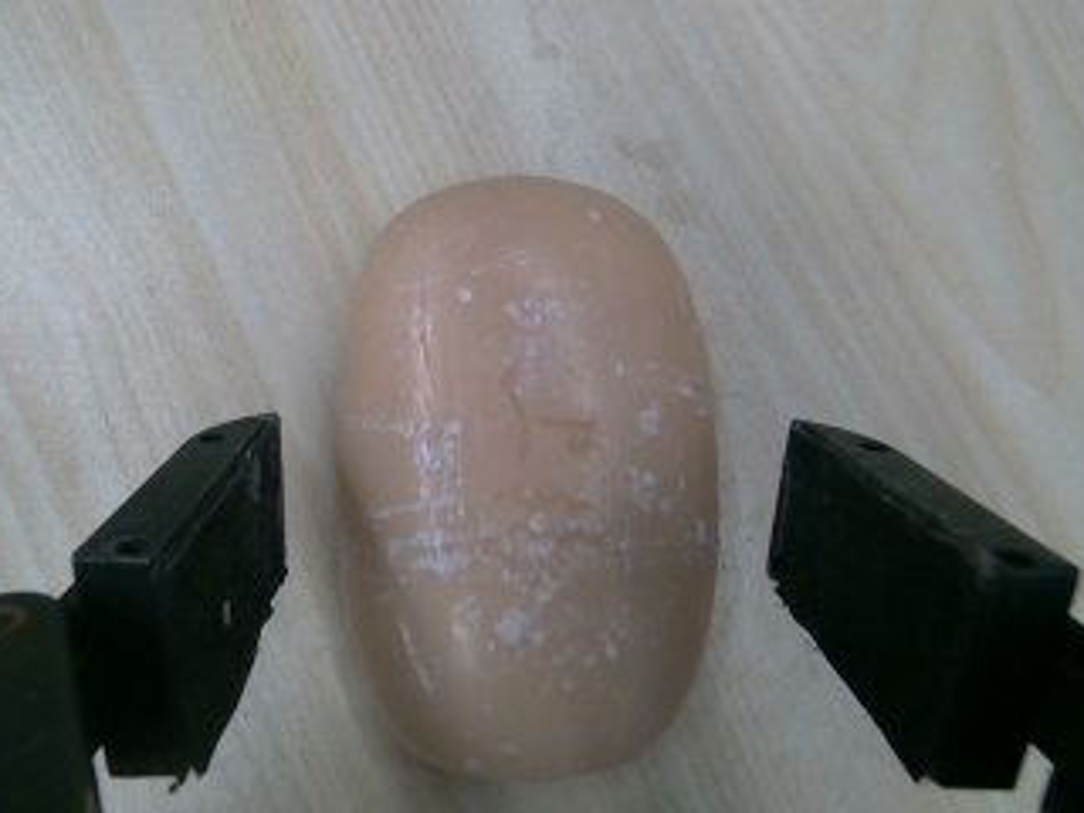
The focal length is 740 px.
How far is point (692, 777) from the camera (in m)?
0.129
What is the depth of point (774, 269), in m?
0.134
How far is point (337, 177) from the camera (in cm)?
12.9
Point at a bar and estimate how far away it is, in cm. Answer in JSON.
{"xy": [526, 465], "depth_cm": 10.0}
